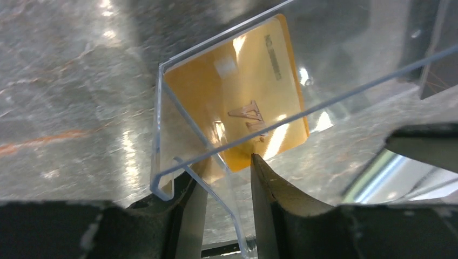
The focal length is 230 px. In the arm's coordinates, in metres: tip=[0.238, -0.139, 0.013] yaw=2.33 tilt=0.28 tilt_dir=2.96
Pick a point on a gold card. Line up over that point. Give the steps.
Gold card: at (234, 86)
Going straight down, the gripper lands at: (228, 154)
Offset right in the image ~ 0.004 m
Offset up in the image ~ 0.050 m
Image right, in the arm's axes = (cos(yaw), sin(yaw)) = (cos(2.33), sin(2.33)) = (-0.688, 0.725)
Image up, in the arm's axes = (-sin(yaw), cos(yaw)) = (-0.725, -0.688)
Move = offset right * image right + offset up * image up = 0.004 * (-0.688, 0.725) + 0.050 * (-0.725, -0.688) = (-0.039, -0.032) m
New position = tip + move = (0.238, -0.139) + (-0.039, -0.032) = (0.199, -0.171) m
Distance to move = sqrt((-0.039)**2 + (-0.032)**2) = 0.050 m
Already lined up (within 0.02 m)? 0.050 >= 0.02, so no
